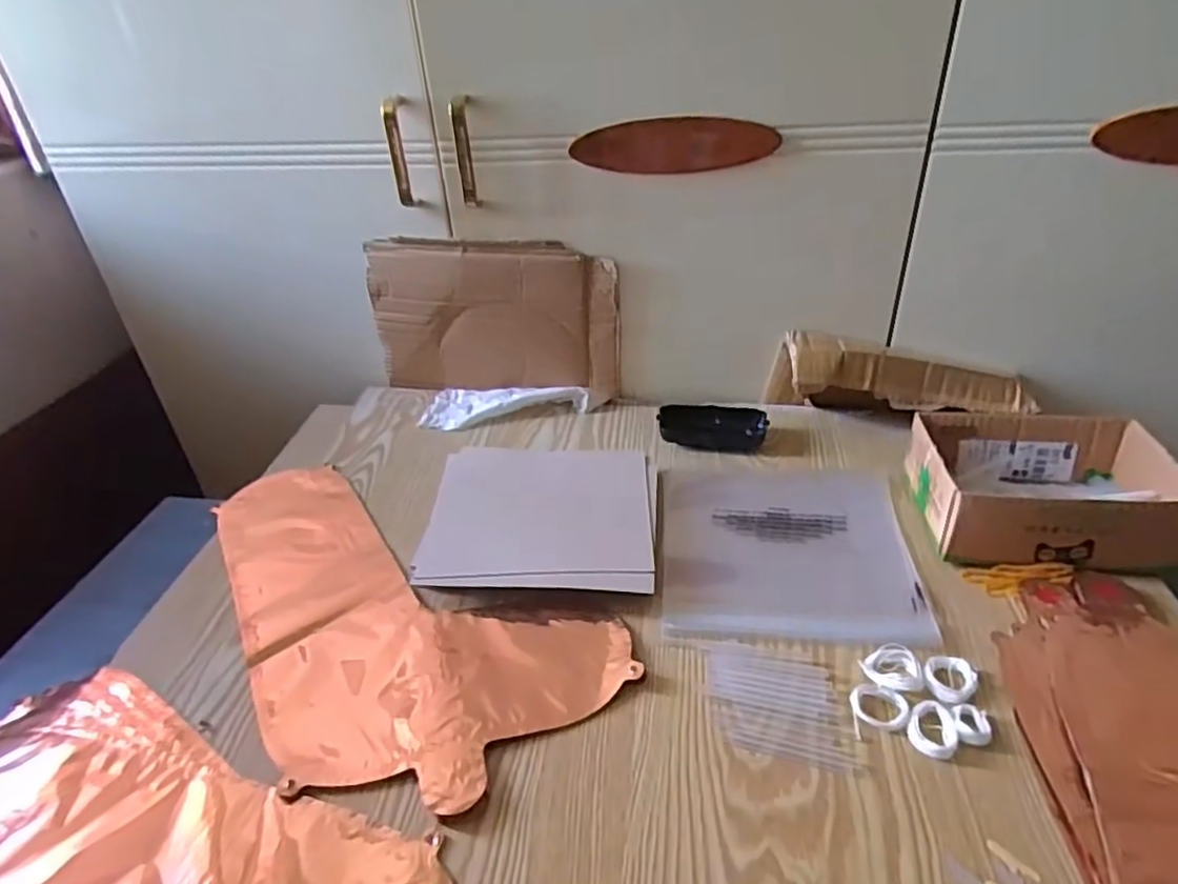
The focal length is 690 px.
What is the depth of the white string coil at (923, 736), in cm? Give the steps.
Endpoints: (932, 700), (932, 758)
True size: about 3.7 cm
Apparent size = 758 - 700 = 58 px
Distance from the camera = focal length * true size / apparent size = 690 * 3.7 / 58 = 44.0 cm
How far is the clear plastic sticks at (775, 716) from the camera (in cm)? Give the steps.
Endpoints: (706, 651), (863, 765)
True size: about 13.0 cm
Apparent size = sqrt((863 - 706)^2 + (765 - 651)^2) = 194 px
Distance from the camera = focal length * true size / apparent size = 690 * 13.0 / 194 = 46.2 cm
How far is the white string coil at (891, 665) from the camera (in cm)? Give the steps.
Endpoints: (859, 664), (924, 684)
True size: about 4.7 cm
Apparent size = sqrt((924 - 859)^2 + (684 - 664)^2) = 68 px
Distance from the camera = focal length * true size / apparent size = 690 * 4.7 / 68 = 47.7 cm
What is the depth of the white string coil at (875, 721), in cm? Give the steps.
Endpoints: (851, 710), (910, 710)
True size: about 3.9 cm
Apparent size = 910 - 851 = 59 px
Distance from the camera = focal length * true size / apparent size = 690 * 3.9 / 59 = 45.6 cm
